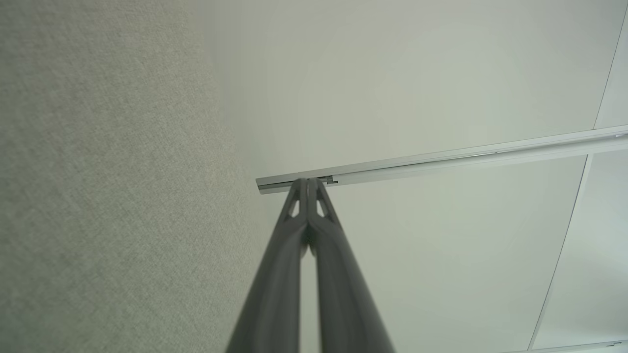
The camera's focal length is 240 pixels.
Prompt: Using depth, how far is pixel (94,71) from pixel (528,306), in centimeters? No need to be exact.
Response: 150

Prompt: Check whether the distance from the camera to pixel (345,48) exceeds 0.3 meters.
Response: Yes

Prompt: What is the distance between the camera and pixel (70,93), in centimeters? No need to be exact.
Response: 14

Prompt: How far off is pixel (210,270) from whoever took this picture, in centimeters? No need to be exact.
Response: 25

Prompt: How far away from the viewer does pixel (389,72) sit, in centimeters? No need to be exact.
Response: 63

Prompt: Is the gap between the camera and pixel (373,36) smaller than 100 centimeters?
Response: Yes

